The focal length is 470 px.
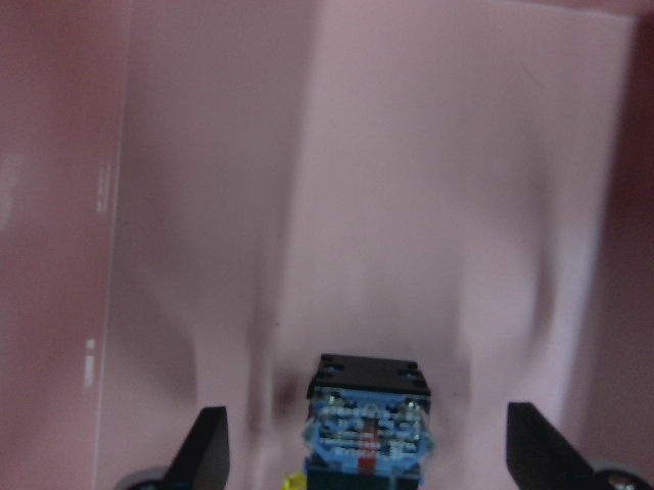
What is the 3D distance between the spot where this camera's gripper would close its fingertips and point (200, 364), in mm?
58

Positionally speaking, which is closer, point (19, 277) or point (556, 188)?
point (19, 277)

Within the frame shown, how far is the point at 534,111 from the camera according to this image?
148 mm

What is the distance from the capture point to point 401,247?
6.07 inches

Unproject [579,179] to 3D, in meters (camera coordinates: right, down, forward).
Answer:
(0.079, -0.021, 0.149)

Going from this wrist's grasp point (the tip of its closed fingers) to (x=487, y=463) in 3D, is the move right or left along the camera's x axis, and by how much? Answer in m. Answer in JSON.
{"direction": "right", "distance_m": 0.042}

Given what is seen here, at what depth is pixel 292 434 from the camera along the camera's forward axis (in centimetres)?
16.3

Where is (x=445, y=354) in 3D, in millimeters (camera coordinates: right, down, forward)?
(39, 36, 157)

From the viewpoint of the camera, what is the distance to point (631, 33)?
14.4 cm

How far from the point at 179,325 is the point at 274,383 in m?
0.038

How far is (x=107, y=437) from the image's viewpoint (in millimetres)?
165

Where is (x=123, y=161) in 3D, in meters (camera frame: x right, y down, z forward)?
(-0.066, -0.028, 0.154)

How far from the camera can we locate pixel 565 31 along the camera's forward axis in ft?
0.475

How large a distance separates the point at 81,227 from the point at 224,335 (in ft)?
0.184

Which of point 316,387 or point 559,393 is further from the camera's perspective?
point 559,393

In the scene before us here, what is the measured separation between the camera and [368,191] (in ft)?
0.500

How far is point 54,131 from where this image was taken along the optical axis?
127mm

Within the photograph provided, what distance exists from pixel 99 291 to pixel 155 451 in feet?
0.195

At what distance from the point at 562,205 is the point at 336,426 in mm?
98

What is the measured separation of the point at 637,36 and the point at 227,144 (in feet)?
0.429

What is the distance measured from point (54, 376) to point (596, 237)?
6.86 inches

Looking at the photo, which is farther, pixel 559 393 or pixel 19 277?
pixel 559 393

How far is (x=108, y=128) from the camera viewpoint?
0.491 ft

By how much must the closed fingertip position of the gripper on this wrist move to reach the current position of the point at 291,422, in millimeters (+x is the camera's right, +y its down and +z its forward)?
(-25, 2, 2)
